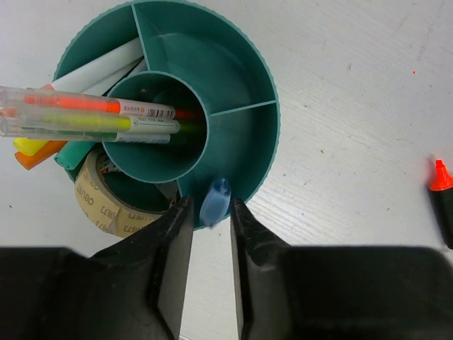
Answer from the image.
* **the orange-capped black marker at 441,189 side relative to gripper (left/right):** Right.
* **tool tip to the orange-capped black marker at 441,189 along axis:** 7.5 centimetres.
